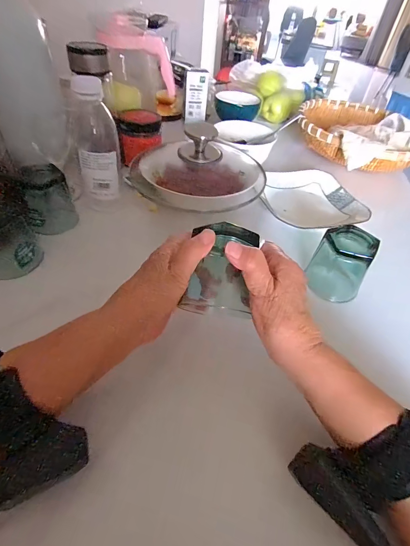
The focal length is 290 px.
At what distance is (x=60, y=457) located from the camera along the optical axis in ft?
0.748

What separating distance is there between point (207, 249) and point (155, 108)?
0.711 meters

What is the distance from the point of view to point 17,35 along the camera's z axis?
16.26 inches

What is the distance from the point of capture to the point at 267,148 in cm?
61.3

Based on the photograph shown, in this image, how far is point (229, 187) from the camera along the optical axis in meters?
0.517

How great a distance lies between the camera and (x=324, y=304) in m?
0.727

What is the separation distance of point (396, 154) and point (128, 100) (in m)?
0.545

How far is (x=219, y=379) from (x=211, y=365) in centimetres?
1.9

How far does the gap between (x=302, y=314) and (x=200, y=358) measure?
0.155m

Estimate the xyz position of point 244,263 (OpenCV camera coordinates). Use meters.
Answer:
(0.033, -0.008, 0.250)

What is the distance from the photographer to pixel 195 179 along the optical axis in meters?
0.517

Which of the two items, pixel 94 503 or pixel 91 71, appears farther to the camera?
pixel 91 71

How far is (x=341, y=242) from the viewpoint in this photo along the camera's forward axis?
37.7 cm

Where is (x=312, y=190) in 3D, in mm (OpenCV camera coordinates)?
(210, -163, 576)

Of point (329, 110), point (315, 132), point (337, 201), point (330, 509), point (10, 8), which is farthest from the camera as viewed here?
point (329, 110)

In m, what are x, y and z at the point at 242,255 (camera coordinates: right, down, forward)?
(0.032, -0.015, 0.251)

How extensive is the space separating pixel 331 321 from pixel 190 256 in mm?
569

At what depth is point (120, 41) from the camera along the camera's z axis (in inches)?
23.95

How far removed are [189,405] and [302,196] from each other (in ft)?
1.416

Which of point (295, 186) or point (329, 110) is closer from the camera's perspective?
point (295, 186)

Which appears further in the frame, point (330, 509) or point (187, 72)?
point (187, 72)

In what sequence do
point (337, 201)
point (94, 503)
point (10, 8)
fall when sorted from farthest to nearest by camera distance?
point (337, 201), point (10, 8), point (94, 503)

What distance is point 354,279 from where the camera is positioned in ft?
1.276
